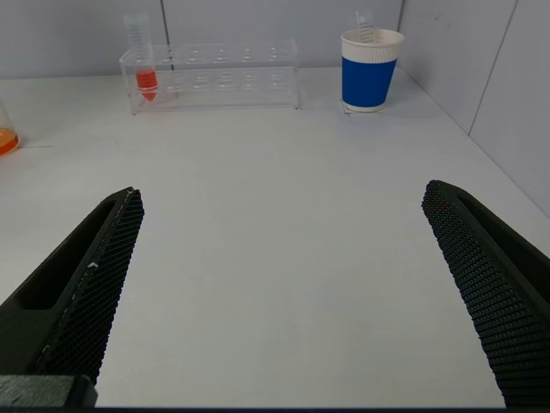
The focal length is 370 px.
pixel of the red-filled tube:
(145, 76)
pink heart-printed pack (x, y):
Pink heart-printed pack not visible.
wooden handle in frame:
No.
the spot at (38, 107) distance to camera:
54.4 cm.
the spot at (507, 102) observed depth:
39.2 cm.
